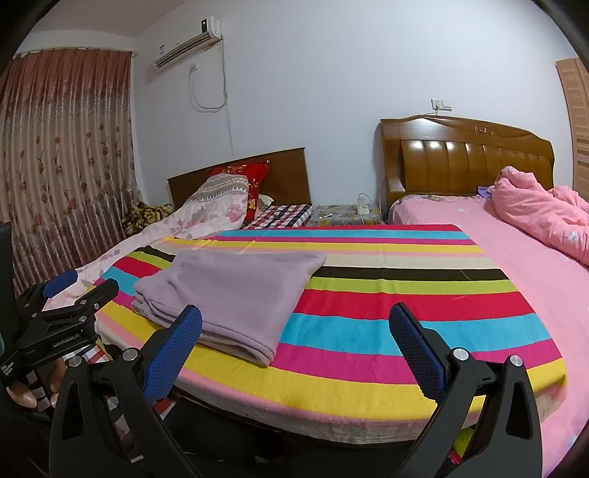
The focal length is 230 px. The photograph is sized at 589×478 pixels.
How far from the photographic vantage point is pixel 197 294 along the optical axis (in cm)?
34.9

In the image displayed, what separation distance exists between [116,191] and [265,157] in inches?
65.37

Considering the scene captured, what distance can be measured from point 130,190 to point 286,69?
6.782 feet

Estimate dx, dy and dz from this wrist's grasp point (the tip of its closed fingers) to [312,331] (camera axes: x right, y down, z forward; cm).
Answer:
(2.1, 8.9, 17.9)

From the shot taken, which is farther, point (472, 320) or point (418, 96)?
point (418, 96)

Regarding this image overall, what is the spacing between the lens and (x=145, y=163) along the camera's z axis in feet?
7.031

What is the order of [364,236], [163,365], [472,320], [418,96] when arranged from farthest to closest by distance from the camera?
1. [418,96]
2. [364,236]
3. [472,320]
4. [163,365]

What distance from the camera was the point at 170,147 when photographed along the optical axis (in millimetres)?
2005

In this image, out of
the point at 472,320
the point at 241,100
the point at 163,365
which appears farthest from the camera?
the point at 241,100

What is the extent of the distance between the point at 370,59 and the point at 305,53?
0.541m

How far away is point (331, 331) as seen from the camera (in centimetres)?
30.2

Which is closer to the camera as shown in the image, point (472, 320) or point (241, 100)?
point (472, 320)

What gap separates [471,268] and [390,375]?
1.069 ft

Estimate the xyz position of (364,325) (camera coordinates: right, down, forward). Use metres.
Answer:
(0.097, 0.118, 0.302)

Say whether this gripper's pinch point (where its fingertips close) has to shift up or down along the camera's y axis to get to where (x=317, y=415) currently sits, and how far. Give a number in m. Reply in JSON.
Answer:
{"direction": "down", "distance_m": 0.140}

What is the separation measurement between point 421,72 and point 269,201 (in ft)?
5.797

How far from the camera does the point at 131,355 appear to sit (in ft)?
0.198

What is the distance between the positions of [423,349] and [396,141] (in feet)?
5.750

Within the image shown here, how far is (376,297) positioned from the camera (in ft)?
1.180

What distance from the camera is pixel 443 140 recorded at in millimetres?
1348

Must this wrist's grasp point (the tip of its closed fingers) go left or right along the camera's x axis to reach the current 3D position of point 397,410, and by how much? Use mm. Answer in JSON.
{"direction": "right", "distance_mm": 101}

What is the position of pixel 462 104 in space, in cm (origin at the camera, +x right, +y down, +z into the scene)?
(139.1, -117.4, 125.6)

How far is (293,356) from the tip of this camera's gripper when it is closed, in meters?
0.176

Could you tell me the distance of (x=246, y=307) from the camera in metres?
0.305

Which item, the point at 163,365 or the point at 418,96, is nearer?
the point at 163,365

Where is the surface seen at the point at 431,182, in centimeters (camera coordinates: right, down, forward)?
(100.3, -46.5, 144.5)

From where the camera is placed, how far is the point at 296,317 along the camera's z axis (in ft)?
1.120
